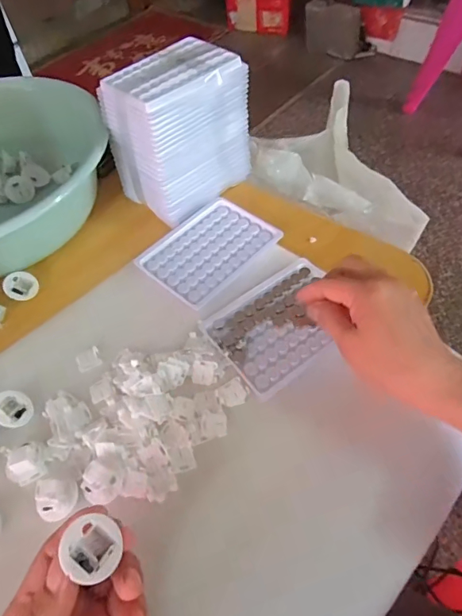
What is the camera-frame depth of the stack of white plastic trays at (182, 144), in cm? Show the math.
Opposite edges: (174, 43), (172, 228)
Real span across the view ≈ 20.5 cm
Span in pixels = sqrt((174 - 172)^2 + (228 - 43)^2) = 185 px
Focal length ≈ 450 px
Depth = focal length * real span / span in pixels = 450 * 20.5 / 185 = 49.9 cm
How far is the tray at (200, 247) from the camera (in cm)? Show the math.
Opposite edges: (165, 287), (250, 213)
Real span across the view ≈ 11.9 cm
Span in pixels = sqrt((250 - 165)^2 + (287 - 213)^2) = 113 px
Depth = focal length * real span / span in pixels = 450 * 11.9 / 113 = 47.4 cm
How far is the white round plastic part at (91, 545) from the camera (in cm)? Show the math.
Opposite edges: (91, 512), (91, 586)
Real span across the view ≈ 4.1 cm
Span in pixels = 586 - 512 = 74 px
Depth = focal length * real span / span in pixels = 450 * 4.1 / 74 = 24.9 cm
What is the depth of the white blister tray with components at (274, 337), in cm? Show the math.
Opposite edges: (215, 345), (322, 272)
Real span across the view ≈ 11.9 cm
Span in pixels = sqrt((322 - 215)^2 + (345 - 272)^2) = 130 px
Depth = focal length * real span / span in pixels = 450 * 11.9 / 130 = 41.2 cm
